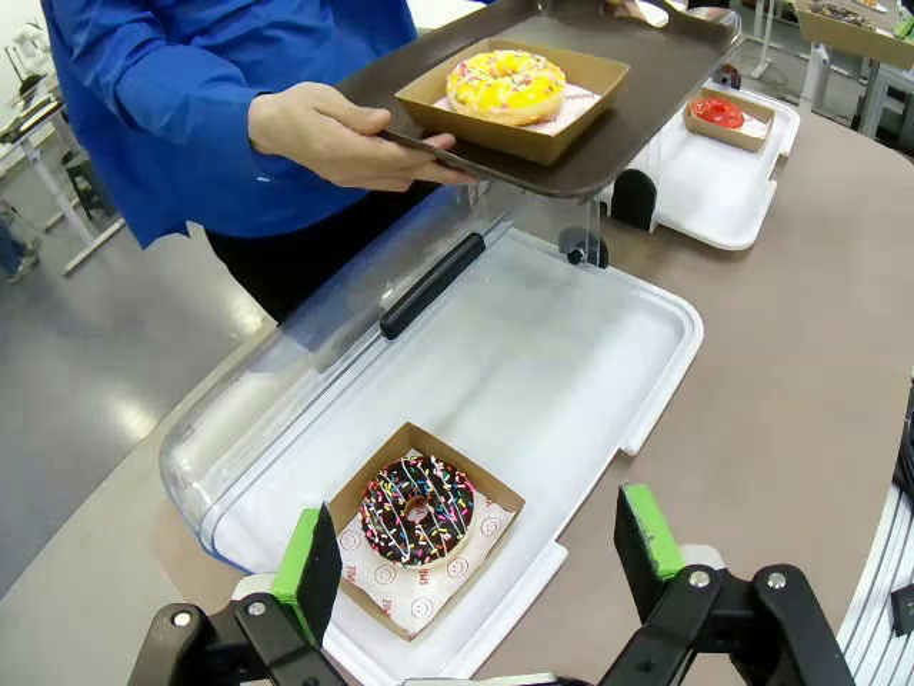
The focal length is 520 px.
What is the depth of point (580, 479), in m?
0.424
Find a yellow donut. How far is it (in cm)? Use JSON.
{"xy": [506, 86], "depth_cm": 35.0}
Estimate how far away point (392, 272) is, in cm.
34.2
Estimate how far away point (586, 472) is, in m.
0.426
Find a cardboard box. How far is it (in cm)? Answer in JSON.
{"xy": [597, 75], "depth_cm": 38.1}
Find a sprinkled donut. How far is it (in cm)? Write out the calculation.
Position in the image: (417, 503)
Edges: (391, 561), (441, 460)
Apparent size = √((441 − 391)² + (561 − 460)²) = 113 px
True size ≈ 9.1 cm
Depth = focal length × true size / apparent size = 520 × 9.1 / 113 = 41.9 cm
